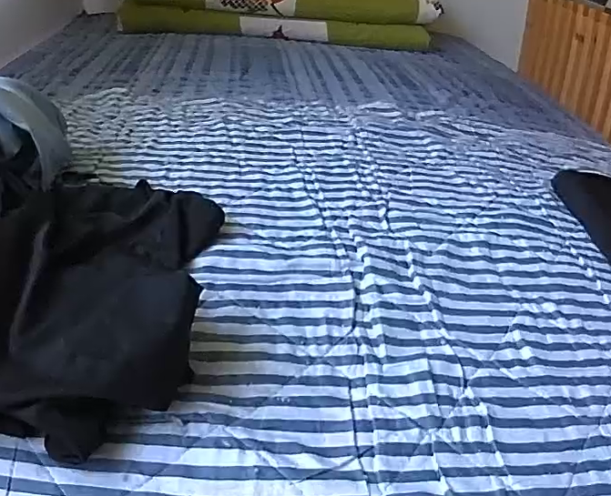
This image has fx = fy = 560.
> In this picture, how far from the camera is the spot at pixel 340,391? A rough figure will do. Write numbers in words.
forty centimetres
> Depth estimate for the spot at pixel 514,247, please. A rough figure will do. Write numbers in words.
sixty-two centimetres
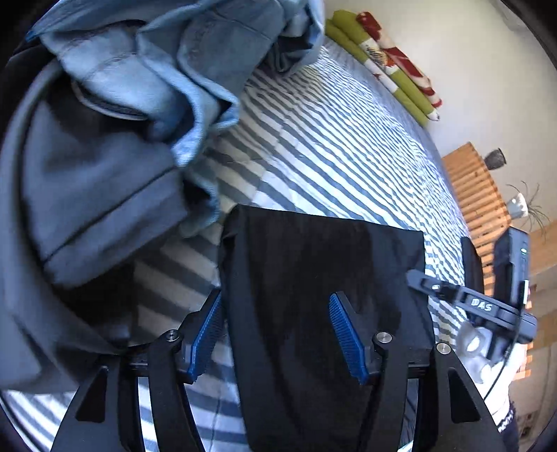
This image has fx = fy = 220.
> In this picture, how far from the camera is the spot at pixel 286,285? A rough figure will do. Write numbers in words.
fifteen centimetres
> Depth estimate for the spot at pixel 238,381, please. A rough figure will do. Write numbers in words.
ten centimetres
